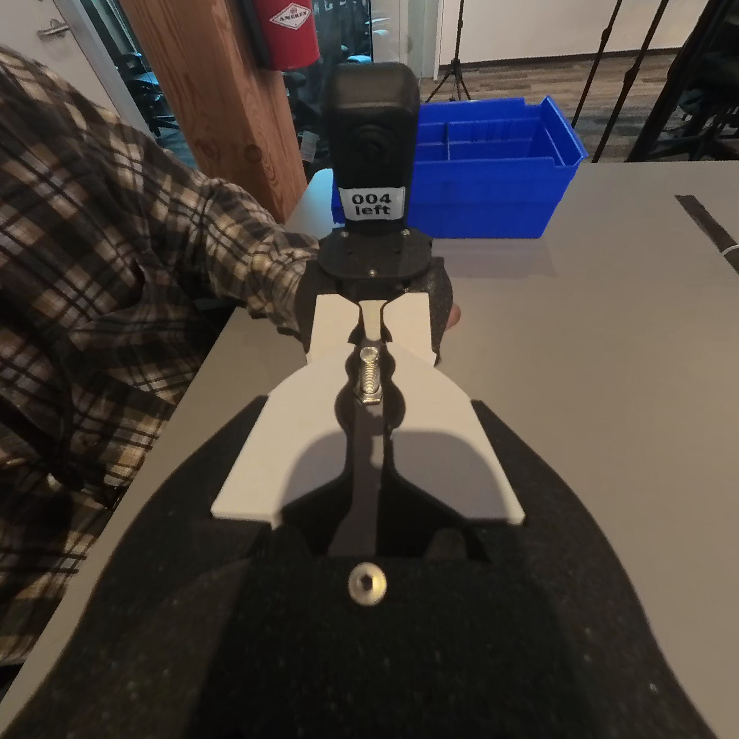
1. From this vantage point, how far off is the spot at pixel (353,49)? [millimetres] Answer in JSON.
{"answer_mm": 2418}
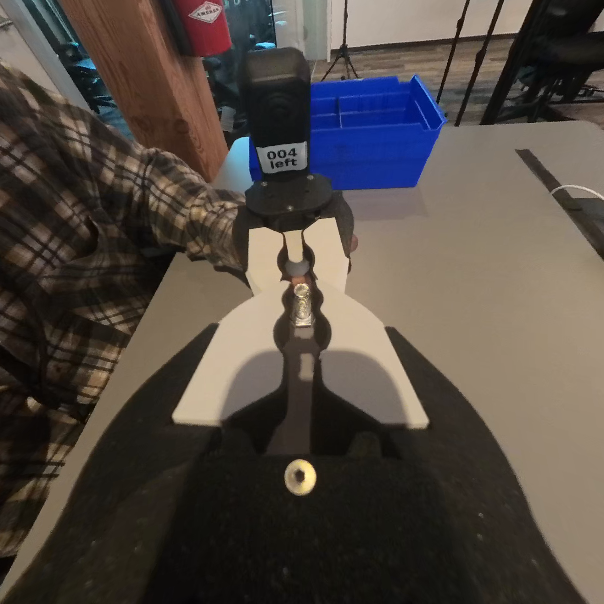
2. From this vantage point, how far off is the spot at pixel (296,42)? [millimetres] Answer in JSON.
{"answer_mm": 3468}
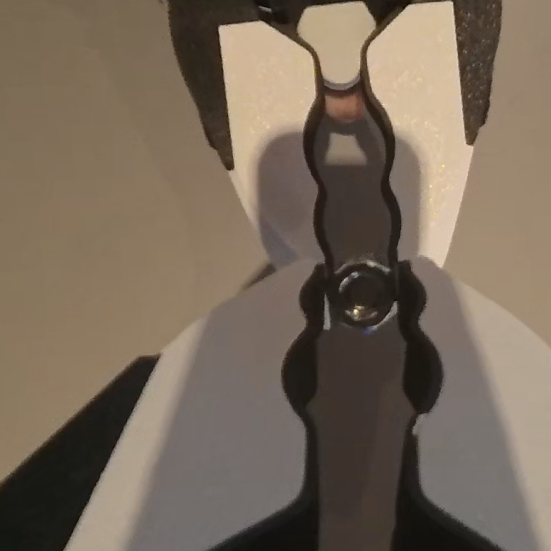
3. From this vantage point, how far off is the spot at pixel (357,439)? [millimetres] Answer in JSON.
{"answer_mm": 270}
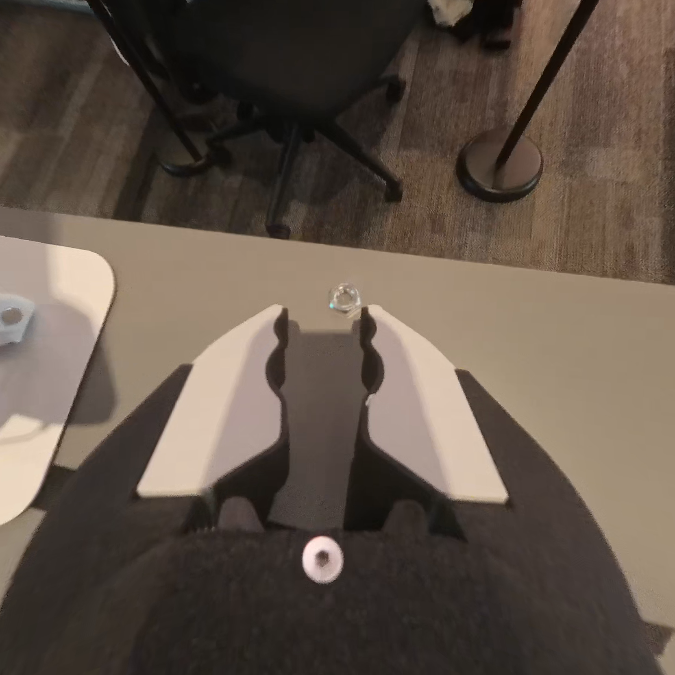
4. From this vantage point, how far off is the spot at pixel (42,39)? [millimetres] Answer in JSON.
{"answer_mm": 1335}
